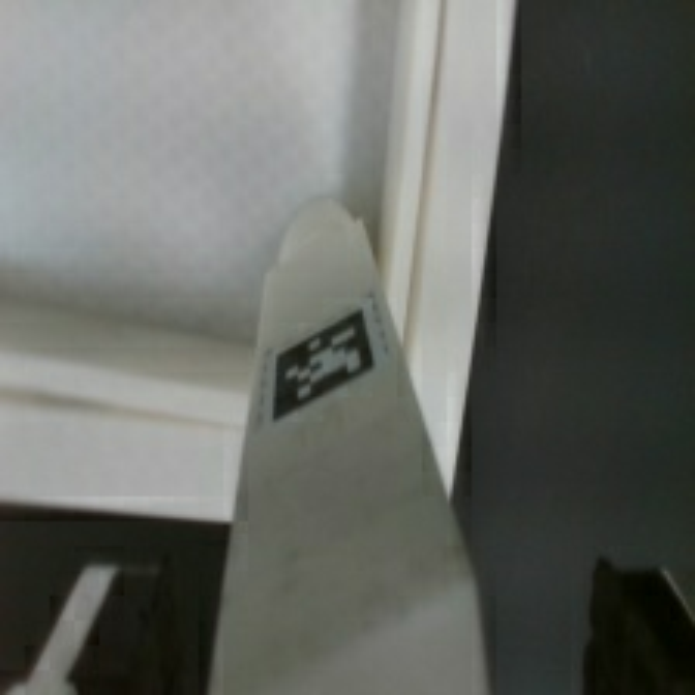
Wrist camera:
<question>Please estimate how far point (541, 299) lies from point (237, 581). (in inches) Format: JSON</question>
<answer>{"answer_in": 6.5}</answer>
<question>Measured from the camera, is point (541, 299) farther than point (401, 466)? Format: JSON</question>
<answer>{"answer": true}</answer>
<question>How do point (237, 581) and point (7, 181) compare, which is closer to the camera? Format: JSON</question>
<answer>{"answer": "point (237, 581)"}</answer>
